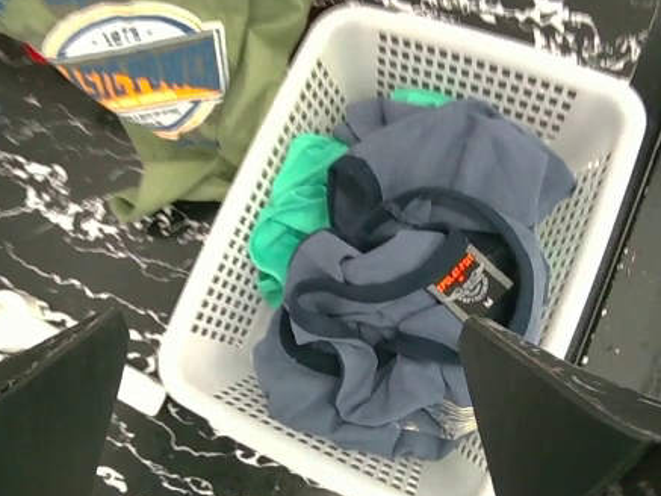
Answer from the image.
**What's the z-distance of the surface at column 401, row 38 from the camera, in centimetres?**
48.1

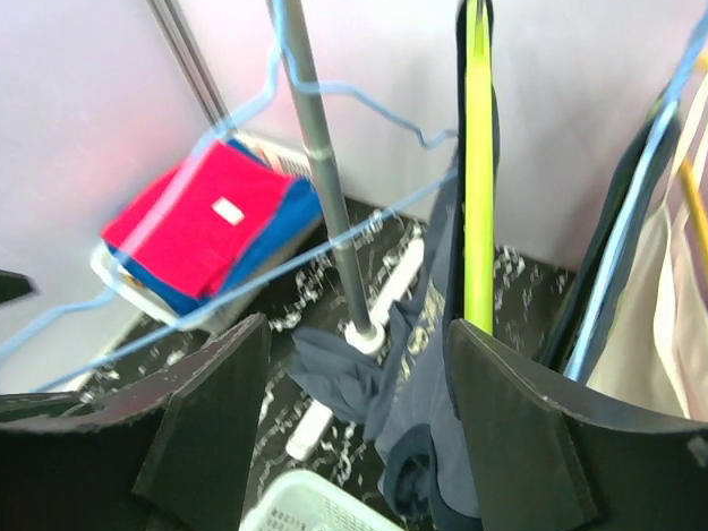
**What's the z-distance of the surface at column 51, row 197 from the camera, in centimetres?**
62.8

